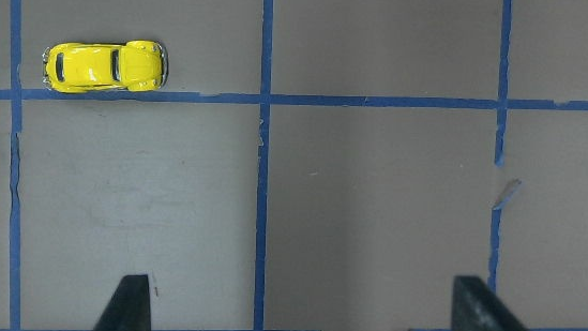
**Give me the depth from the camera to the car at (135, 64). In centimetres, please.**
I'd estimate 45.5 centimetres.

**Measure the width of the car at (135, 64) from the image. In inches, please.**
I'd say 1.6 inches.

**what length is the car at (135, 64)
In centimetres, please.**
Roughly 11.3 centimetres.

